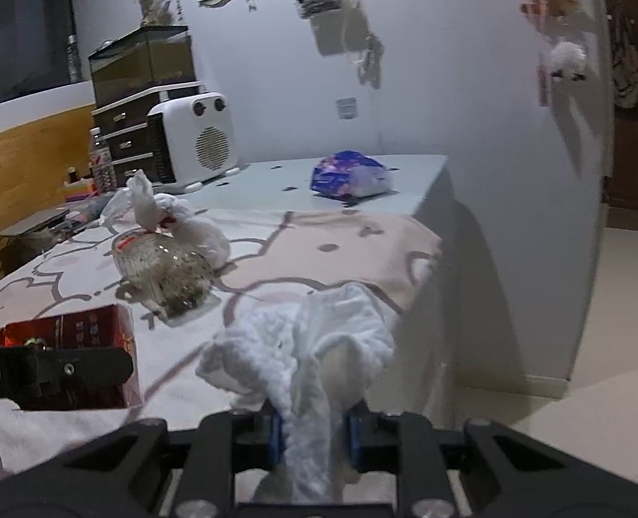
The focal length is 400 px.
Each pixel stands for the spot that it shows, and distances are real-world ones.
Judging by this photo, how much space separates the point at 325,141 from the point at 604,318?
1.37m

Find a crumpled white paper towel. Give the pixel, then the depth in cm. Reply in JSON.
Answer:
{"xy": [304, 354], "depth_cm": 11.5}

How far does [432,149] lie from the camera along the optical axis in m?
0.99

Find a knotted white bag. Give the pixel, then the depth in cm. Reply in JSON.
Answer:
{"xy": [191, 229], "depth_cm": 44.2}

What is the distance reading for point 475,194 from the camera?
991 millimetres

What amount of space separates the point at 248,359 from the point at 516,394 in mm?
1299

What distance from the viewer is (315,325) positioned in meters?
0.12

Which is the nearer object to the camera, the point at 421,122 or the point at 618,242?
the point at 421,122

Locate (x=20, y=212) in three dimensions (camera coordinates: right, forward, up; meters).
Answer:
(-1.051, 1.137, 0.190)

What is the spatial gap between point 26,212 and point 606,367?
2.16 m

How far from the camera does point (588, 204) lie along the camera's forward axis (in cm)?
85.9

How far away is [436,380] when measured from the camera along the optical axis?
735mm

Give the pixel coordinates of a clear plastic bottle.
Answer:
(163, 272)

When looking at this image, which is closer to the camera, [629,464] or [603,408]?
[629,464]

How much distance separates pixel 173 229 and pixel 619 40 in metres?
3.17

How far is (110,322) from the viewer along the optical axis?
0.580ft

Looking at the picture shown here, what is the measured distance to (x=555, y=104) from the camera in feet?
2.62

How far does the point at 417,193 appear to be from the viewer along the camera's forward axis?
661mm

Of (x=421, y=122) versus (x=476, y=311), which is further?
(x=476, y=311)

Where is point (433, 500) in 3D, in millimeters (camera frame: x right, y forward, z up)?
(19, 55, -39)

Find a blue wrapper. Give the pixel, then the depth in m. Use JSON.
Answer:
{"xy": [348, 175], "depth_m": 0.650}
